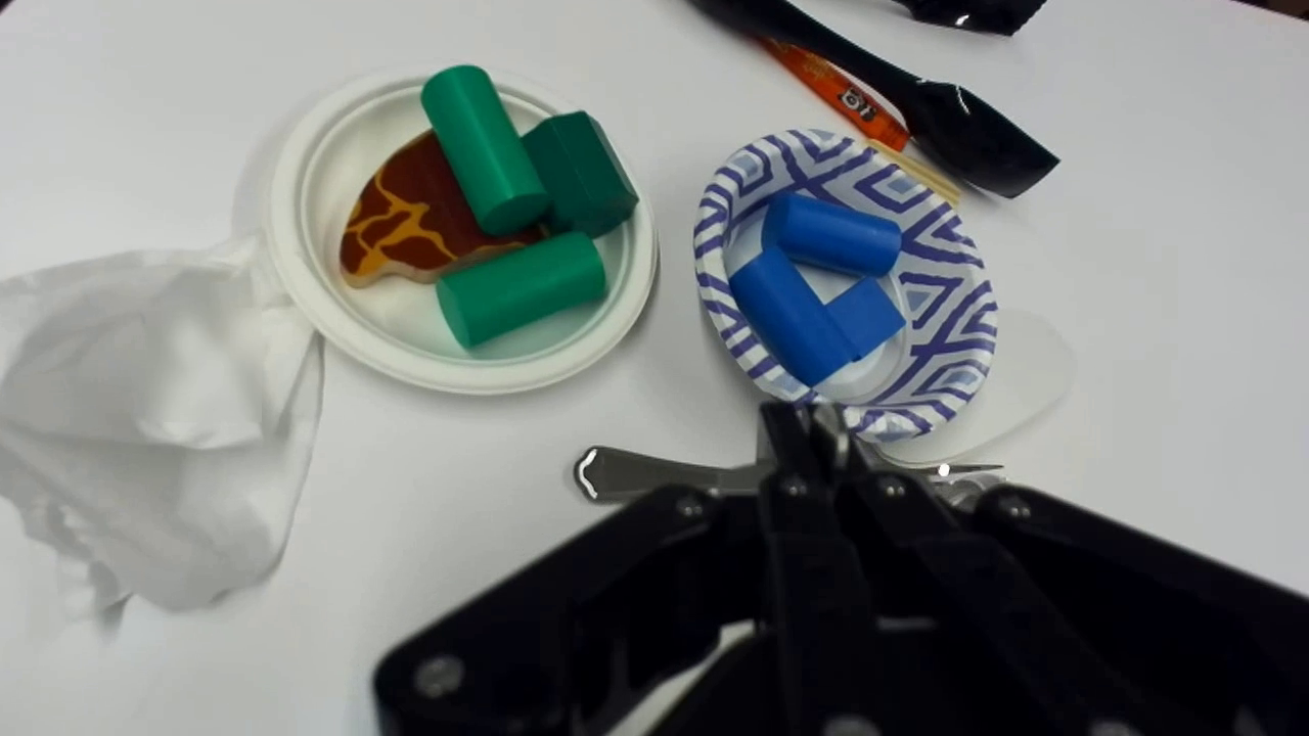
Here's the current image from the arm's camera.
- Suppose a robot drags the tissue a little to the right. Relative to the image, is that away from the centre or toward the centre?
= toward the centre
- Would the test x > width / 2 evaluate to true for the tissue?
= no
